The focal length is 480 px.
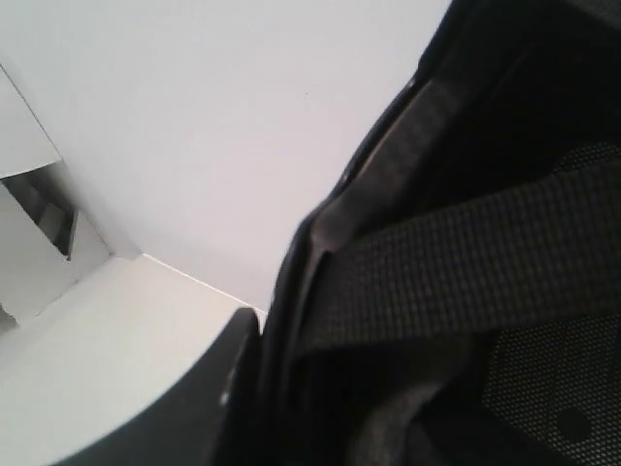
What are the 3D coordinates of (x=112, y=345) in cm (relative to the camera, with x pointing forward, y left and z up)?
(171.2, 69.9, -46.9)

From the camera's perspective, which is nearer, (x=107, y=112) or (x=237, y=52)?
(x=237, y=52)

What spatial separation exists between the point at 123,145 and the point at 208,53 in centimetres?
64.6

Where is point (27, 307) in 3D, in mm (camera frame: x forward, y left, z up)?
(2076, 1209, -405)

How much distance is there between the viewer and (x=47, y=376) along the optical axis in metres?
1.742

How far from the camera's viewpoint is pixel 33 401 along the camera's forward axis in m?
1.664

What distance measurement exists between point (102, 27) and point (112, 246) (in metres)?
1.382

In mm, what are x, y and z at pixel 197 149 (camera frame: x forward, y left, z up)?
(1118, 260, 147)

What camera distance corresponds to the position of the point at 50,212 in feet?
7.717

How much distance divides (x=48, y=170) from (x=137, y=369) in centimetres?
107.8

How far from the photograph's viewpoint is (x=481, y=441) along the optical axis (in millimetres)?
64

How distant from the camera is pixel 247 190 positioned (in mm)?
1078

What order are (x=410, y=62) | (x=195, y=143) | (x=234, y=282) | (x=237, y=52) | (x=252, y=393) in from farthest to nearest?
(x=234, y=282) → (x=195, y=143) → (x=237, y=52) → (x=410, y=62) → (x=252, y=393)

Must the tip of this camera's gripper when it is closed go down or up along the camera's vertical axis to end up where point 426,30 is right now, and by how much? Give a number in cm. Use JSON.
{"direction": "up", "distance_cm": 24.7}

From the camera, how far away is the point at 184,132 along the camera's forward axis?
110.7 cm

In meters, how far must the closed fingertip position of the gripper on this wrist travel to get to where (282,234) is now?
0.979

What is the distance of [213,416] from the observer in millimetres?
72

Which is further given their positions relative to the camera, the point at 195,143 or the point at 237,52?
the point at 195,143

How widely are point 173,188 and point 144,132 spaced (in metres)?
0.184

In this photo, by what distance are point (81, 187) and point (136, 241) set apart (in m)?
0.316

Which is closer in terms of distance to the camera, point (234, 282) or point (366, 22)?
point (366, 22)

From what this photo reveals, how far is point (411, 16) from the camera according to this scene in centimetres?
57.1

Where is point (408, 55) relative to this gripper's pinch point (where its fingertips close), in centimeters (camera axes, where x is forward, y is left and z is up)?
(48.3, -12.6, 22.9)

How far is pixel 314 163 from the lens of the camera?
0.857 m

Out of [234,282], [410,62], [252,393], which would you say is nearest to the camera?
[252,393]

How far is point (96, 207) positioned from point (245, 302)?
2.852ft

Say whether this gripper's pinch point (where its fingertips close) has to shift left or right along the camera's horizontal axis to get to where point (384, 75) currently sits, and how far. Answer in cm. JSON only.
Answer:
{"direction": "right", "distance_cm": 10.3}
